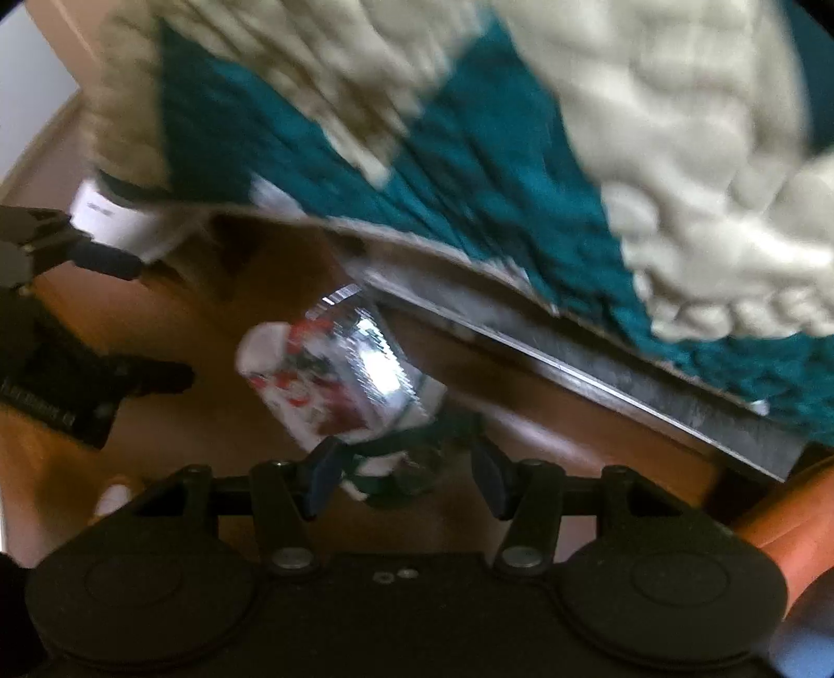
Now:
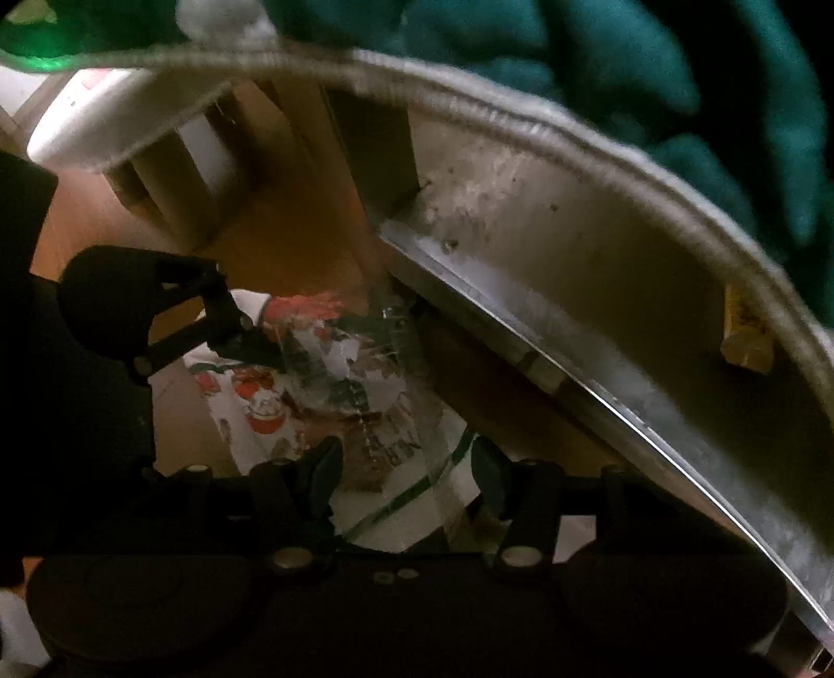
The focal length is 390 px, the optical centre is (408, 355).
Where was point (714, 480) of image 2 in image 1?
[566, 358]
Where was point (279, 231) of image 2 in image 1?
[277, 283]
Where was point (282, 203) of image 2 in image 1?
[274, 263]
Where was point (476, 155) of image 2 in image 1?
hidden
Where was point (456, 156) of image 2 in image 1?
hidden
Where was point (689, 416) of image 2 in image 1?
[538, 326]
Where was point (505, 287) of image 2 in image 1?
[419, 285]
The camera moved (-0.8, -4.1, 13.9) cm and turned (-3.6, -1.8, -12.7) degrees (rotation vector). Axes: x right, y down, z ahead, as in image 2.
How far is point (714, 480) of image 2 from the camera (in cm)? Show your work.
Match in image 1: (566, 358)
Lens distortion: too large to triangulate
Depth ~ 11.7 cm
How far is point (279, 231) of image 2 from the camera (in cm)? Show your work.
Match in image 1: (277, 283)
Lens distortion: too large to triangulate
Depth ~ 31.2 cm
